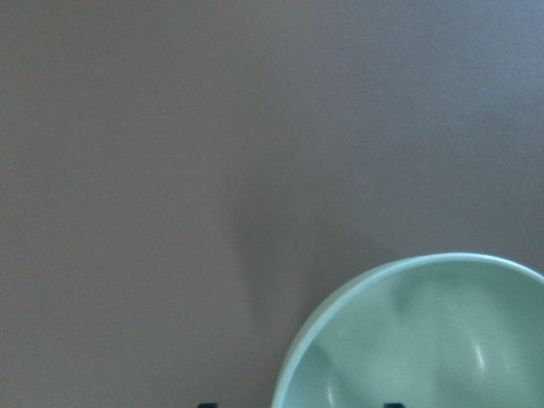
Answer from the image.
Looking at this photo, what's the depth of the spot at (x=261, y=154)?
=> 18.9 centimetres
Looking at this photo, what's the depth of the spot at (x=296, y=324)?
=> 19.0 centimetres
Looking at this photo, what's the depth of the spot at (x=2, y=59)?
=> 17.7 centimetres
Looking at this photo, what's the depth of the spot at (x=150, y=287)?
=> 18.3 centimetres
